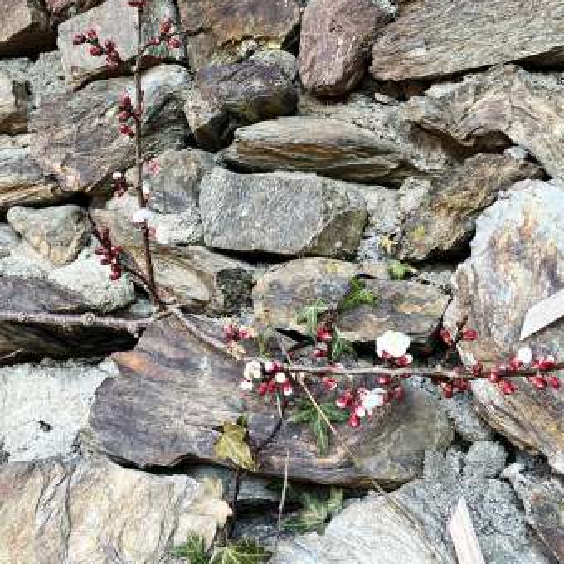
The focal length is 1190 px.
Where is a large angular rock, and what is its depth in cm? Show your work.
Pixel: (209, 398)
Endpoints: (100, 392), (442, 448)
Span in the image = sqrt((442 - 100)^2 + (448 - 392)^2) = 347 px
Actual span: about 27.7 cm
Depth = focal length * actual span / span in the image = 1190 * 27.7 / 347 = 95.0 cm
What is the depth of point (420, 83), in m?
1.012
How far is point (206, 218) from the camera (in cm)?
102.9
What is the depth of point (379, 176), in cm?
100.9
